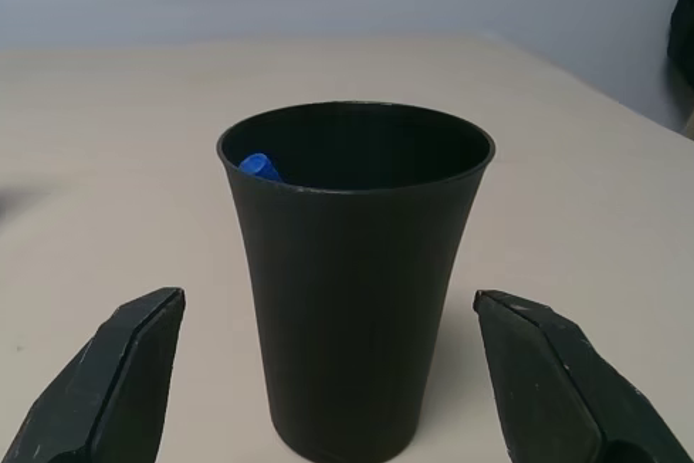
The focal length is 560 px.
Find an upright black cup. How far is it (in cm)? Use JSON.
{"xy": [352, 279], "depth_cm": 15.5}
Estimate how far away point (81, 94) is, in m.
0.71
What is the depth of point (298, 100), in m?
0.65
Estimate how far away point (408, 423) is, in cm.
20.7
